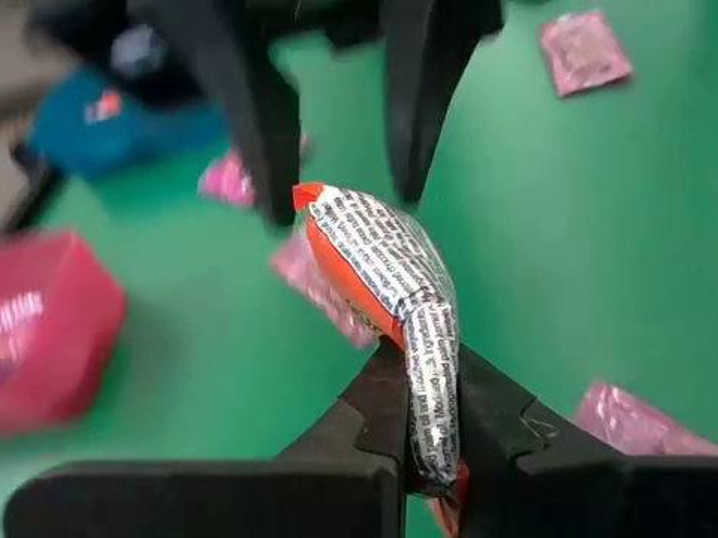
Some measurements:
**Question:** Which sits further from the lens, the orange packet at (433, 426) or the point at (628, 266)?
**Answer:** the point at (628, 266)

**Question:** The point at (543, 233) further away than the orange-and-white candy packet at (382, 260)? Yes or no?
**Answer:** yes

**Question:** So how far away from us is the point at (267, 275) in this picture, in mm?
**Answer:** 352 millimeters

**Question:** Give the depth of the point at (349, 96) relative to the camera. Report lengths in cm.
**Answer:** 46.0 centimeters

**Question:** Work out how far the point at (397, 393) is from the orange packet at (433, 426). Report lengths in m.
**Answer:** 0.008 meters

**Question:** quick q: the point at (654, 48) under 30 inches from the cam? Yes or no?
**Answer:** yes

